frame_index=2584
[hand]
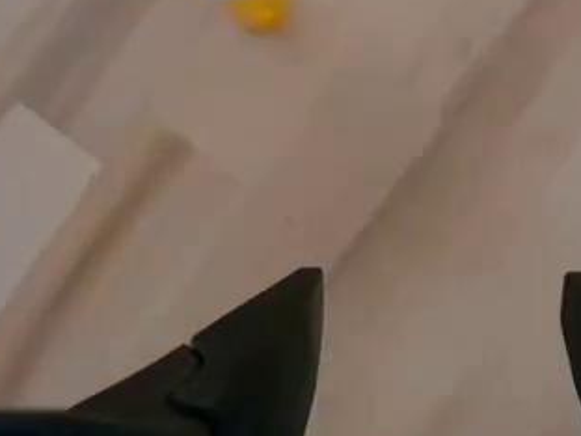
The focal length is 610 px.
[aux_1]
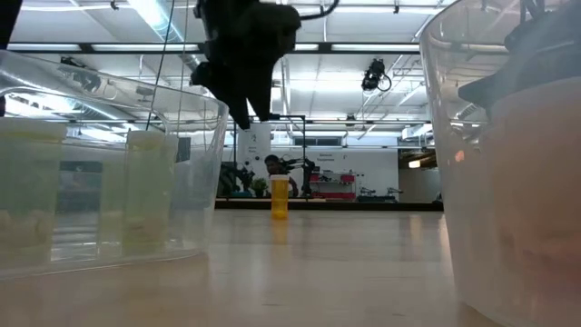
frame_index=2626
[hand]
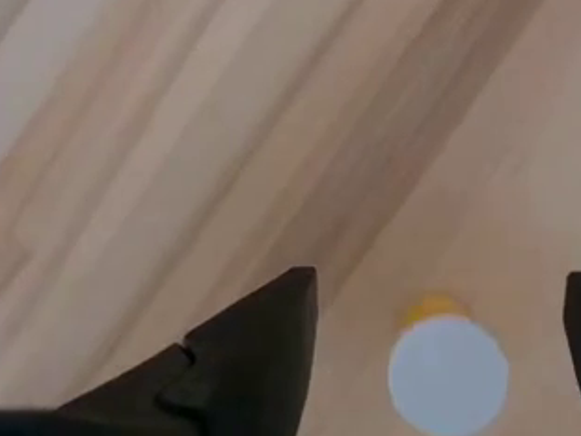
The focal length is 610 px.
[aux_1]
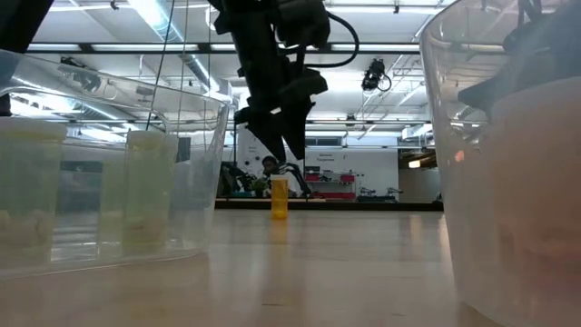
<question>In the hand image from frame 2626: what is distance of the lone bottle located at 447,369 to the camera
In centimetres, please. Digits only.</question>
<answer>12.8</answer>
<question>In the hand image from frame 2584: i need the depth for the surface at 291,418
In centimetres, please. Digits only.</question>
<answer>8.8</answer>
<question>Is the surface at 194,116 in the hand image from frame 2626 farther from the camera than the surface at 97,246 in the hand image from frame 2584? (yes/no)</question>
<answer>no</answer>
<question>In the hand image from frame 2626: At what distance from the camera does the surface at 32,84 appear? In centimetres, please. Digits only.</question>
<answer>21.1</answer>
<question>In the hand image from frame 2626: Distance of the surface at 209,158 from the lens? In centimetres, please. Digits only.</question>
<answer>20.0</answer>
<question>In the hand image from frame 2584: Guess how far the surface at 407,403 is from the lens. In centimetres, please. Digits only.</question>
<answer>23.1</answer>
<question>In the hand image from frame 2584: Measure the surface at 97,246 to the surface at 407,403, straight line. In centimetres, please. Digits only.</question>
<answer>13.2</answer>
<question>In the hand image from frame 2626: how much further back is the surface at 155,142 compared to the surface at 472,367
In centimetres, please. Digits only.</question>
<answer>7.6</answer>
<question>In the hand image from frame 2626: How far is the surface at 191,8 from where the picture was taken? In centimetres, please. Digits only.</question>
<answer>20.2</answer>
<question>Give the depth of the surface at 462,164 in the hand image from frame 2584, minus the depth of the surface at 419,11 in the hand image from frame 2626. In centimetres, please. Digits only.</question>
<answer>3.3</answer>
